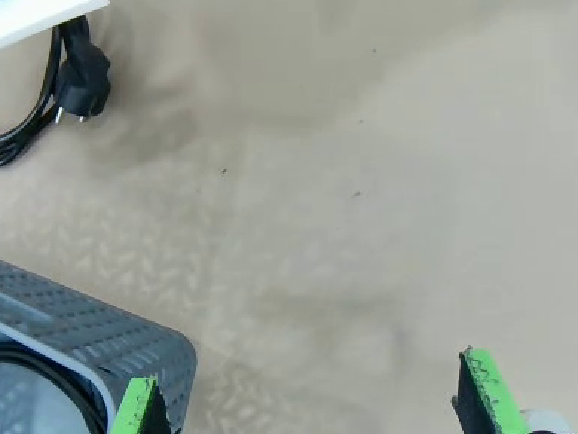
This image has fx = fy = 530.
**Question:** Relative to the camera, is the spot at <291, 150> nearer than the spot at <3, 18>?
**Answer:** no

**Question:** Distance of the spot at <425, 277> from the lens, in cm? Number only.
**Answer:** 31.0

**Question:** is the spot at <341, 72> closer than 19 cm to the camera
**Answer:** no

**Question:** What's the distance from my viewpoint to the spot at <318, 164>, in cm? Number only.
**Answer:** 32.3

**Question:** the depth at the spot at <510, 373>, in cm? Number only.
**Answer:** 30.0

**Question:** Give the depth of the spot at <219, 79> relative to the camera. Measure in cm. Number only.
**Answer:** 33.6

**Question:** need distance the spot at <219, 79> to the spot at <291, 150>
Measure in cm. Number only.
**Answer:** 6.8

